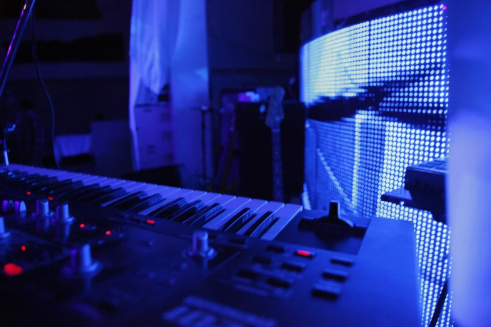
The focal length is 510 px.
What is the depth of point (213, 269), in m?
0.67
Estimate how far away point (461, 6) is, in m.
0.80
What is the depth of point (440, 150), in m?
1.22
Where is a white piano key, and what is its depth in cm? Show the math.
Location: (170, 198)
Edge pixels: (138, 213), (195, 191)
Span in pixels = √((195 − 138)² + (213 − 191)²) = 61 px
Physical span ≈ 11.7 cm
Distance = focal length × physical span ÷ span in pixels = 510 × 11.7 ÷ 61 = 97.8 cm
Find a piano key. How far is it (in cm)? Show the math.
Location: (130, 192)
Edge pixels: (100, 205), (153, 184)
Span in pixels = √((153 − 100)² + (205 − 184)²) = 57 px
Physical span ≈ 11.4 cm
Distance = focal length × physical span ÷ span in pixels = 510 × 11.4 ÷ 57 = 102.0 cm
